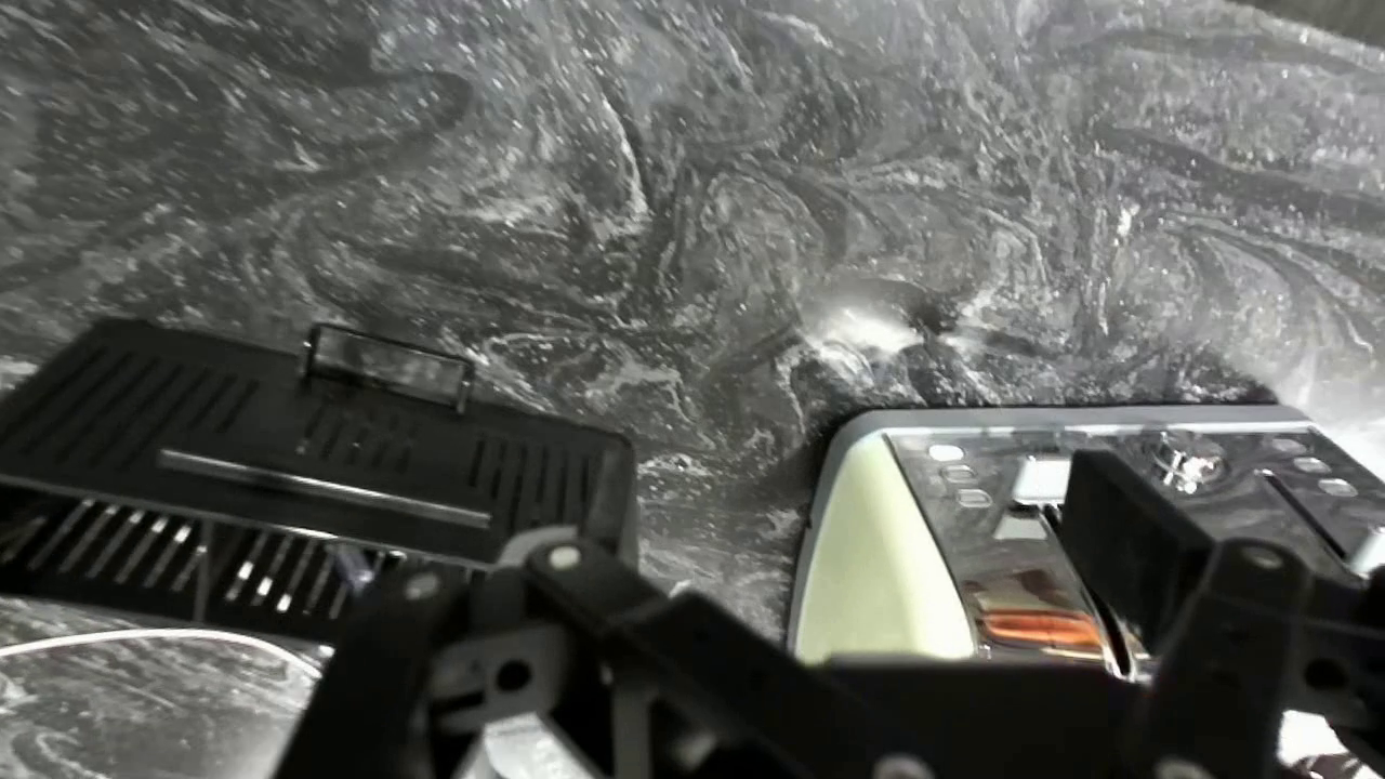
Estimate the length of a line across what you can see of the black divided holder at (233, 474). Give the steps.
Actual size: about 13.8 cm
Edges: (313, 639), (321, 325)
Apparent size = sqrt((321 - 313)^2 + (639 - 325)^2) = 314 px
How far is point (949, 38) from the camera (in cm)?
33.0
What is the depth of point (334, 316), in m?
0.362
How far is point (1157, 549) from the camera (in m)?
0.128
